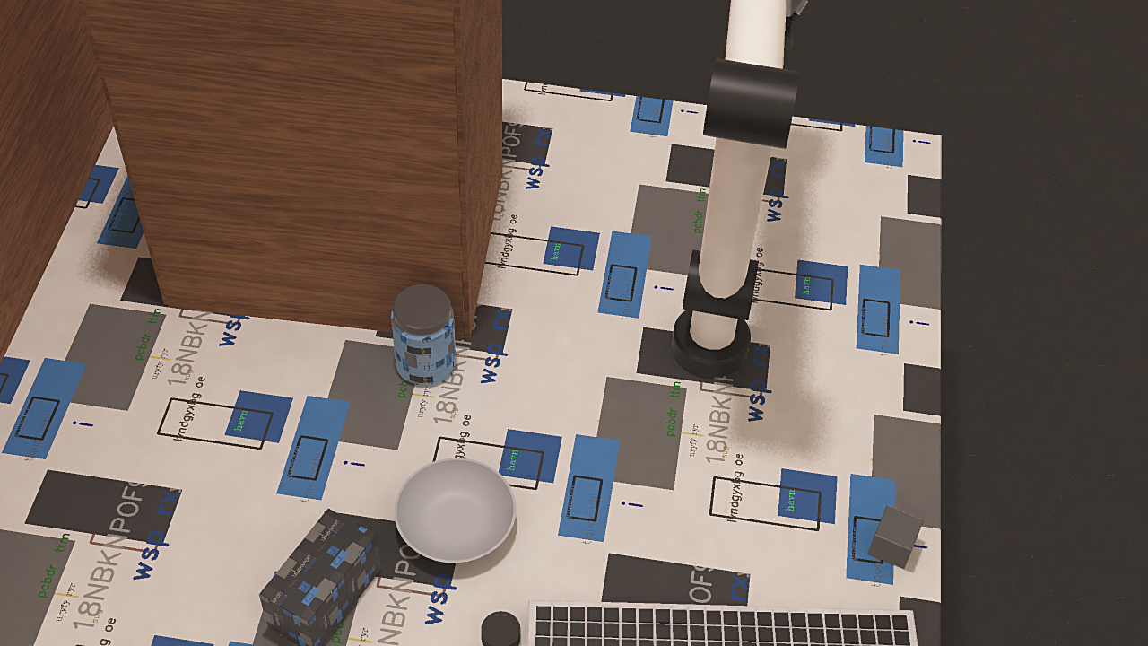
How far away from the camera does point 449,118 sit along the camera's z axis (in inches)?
64.99

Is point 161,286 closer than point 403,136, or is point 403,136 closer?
point 403,136

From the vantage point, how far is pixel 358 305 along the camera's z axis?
192.7 cm

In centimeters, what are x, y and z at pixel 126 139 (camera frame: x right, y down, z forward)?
(-50.6, -20.7, 173.4)

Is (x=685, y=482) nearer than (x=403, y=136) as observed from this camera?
No

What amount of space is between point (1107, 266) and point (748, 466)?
1468mm

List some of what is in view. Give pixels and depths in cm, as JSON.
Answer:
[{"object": "cap", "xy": [500, 630], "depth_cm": 168.7}, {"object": "box", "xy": [321, 580], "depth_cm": 165.3}]

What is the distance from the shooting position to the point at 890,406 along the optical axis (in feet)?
6.291

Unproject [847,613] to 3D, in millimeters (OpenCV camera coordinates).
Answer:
(307, 326, 1723)

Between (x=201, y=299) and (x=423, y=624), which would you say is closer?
(x=423, y=624)

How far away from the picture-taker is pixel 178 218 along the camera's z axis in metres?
1.833

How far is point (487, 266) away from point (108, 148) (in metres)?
0.572

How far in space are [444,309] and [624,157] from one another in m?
0.456

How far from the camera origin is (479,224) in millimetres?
1922

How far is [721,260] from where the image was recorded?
173.7cm

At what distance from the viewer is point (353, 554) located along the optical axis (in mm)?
1674

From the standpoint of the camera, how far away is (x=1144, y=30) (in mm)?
3465

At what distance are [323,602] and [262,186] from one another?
48.4 centimetres
